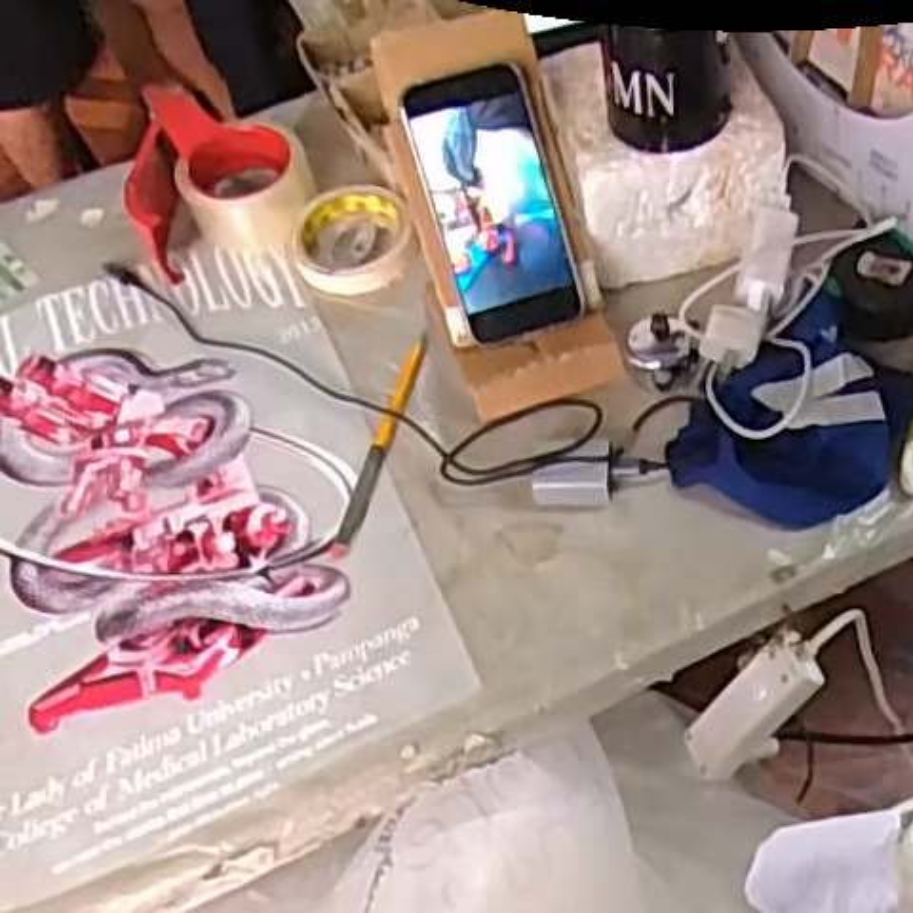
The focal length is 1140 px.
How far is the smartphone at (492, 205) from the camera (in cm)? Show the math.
Opposite edges: (457, 73), (532, 332)
True size across the line of sight ≈ 17.3 cm
Apparent size = √((532 - 457)² + (332 - 73)²) = 270 px
Distance = focal length × true size / apparent size = 1140 × 17.3 / 270 = 73.0 cm
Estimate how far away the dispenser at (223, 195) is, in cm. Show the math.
Opposite edges: (175, 87), (175, 284)
True size across the line of sight ≈ 15.0 cm
Apparent size = 284 - 87 = 197 px
Distance = focal length × true size / apparent size = 1140 × 15.0 / 197 = 86.8 cm
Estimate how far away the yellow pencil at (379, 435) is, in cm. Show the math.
Opposite edges: (421, 336), (339, 555)
True size across the line of sight ≈ 15.6 cm
Apparent size = √((421 - 339)² + (555 - 336)²) = 234 px
Distance = focal length × true size / apparent size = 1140 × 15.6 / 234 = 76.0 cm
